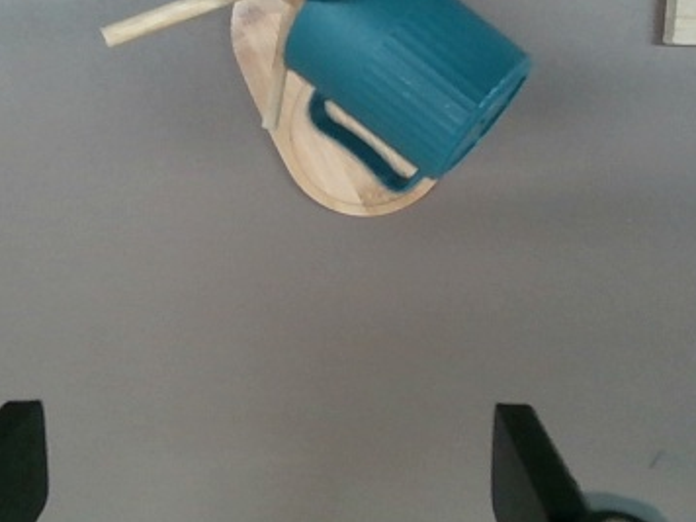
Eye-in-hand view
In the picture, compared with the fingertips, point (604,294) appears higher.
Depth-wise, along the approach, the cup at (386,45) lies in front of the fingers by 19 centimeters.
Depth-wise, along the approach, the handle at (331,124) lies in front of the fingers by 24 centimeters.
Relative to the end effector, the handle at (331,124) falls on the right.
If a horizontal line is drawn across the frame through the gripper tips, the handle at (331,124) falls above it.
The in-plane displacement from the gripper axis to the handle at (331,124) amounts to 2 centimeters to the right and 6 centimeters up.
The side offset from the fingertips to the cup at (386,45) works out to 4 centimeters to the right.
